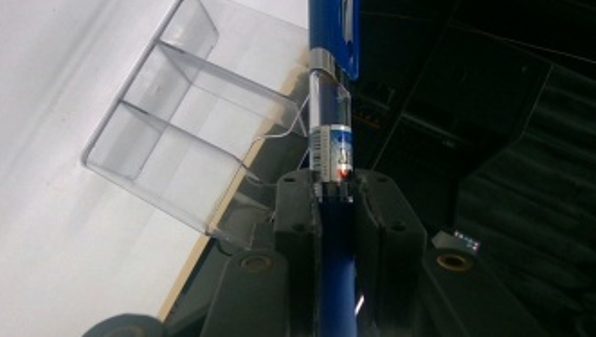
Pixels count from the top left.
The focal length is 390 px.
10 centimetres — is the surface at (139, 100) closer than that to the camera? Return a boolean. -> false
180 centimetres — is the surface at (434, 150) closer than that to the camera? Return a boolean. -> false
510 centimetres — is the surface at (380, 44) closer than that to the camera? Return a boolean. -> true
